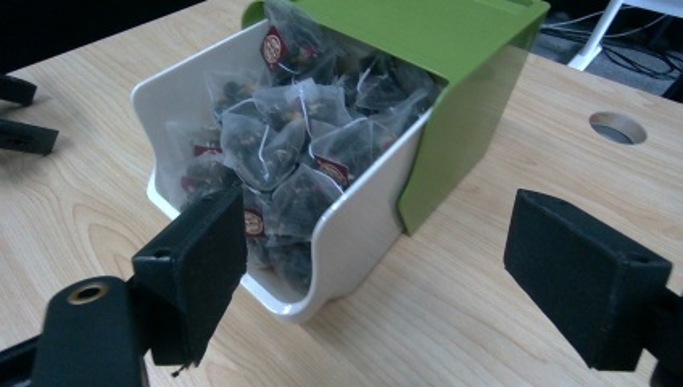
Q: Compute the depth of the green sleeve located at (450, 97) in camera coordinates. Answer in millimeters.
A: 161 millimeters
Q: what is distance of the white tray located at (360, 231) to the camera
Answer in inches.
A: 6.7 inches
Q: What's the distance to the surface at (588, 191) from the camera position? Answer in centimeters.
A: 28.6 centimeters
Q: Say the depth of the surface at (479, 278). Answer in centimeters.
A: 23.6 centimeters
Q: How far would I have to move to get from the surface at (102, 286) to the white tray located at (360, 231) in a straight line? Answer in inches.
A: 4.7 inches
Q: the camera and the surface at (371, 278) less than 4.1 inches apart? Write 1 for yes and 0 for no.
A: 0
